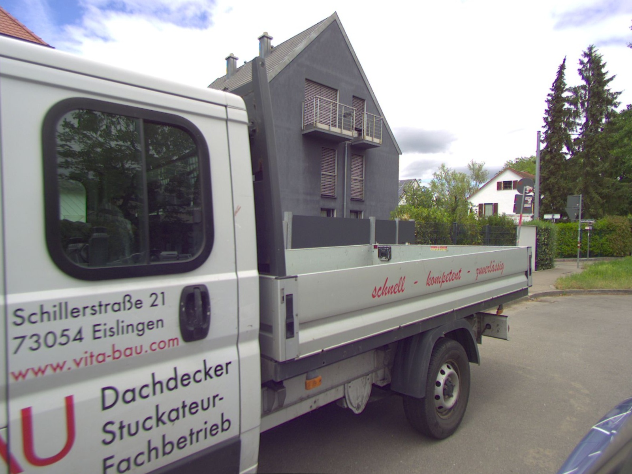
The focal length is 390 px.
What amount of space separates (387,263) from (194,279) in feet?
9.27

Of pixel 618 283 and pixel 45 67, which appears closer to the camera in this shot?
pixel 45 67

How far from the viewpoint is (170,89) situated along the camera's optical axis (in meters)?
1.60

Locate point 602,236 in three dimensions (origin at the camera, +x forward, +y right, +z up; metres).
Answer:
(28.54, 19.68, 0.01)

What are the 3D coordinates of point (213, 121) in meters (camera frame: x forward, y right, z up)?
(1.74, -0.47, 0.50)

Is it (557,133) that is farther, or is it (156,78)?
(557,133)

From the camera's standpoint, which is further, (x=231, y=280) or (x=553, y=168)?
(x=553, y=168)

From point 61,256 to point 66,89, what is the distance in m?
0.55

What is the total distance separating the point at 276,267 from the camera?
14.6 feet

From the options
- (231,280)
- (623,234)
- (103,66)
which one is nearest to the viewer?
(103,66)

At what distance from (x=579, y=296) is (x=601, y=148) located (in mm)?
25985

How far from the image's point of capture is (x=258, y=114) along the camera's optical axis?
6.60 feet

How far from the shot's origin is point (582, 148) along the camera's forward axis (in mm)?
31341

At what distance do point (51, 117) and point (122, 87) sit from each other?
25 centimetres

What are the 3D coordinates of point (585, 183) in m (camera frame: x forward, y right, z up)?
(30.21, 19.65, 3.76)

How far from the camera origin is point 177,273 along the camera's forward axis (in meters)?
3.48

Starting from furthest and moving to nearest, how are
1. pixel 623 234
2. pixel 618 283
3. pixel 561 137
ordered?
1. pixel 561 137
2. pixel 623 234
3. pixel 618 283

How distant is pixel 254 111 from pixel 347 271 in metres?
3.16

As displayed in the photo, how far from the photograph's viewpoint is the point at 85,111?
4.40 ft

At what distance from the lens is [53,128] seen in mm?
1270

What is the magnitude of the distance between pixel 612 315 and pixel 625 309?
0.93 m

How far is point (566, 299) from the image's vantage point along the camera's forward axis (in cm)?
999

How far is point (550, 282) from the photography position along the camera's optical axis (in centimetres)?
1200
